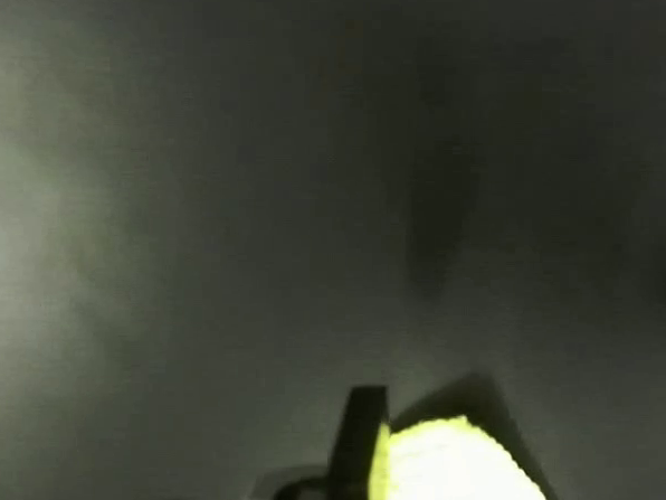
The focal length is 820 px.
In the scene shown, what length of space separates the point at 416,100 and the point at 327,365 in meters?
0.065

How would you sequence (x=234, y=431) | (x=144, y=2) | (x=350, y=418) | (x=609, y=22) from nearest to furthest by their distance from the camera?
1. (x=350, y=418)
2. (x=609, y=22)
3. (x=144, y=2)
4. (x=234, y=431)

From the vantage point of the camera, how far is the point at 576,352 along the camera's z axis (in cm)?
18.1

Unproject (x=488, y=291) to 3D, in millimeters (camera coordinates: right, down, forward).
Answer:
(35, 9, 182)

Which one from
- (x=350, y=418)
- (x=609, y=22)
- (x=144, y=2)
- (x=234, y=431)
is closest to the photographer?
(x=350, y=418)

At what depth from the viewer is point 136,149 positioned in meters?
0.192

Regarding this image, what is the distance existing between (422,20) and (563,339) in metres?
0.076

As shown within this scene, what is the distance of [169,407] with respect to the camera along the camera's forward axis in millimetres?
208

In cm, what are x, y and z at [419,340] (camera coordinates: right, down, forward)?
(2.0, 2.1, 18.9)

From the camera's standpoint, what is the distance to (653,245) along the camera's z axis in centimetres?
17.1

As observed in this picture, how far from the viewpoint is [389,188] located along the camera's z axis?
0.593 feet

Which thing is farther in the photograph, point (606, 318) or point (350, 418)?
point (606, 318)

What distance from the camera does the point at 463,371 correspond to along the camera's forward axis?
18.8 centimetres

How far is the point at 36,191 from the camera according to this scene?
0.656 feet

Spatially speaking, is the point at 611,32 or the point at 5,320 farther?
the point at 5,320

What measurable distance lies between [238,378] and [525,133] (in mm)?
89

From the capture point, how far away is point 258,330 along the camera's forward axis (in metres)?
0.197

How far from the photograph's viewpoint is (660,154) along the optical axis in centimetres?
16.6

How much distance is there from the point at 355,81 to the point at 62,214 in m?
0.075

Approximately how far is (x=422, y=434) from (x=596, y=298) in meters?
0.052

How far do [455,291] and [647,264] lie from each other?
0.043 metres

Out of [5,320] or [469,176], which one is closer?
[469,176]

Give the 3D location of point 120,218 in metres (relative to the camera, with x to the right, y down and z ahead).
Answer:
(-0.047, -0.007, 0.197)
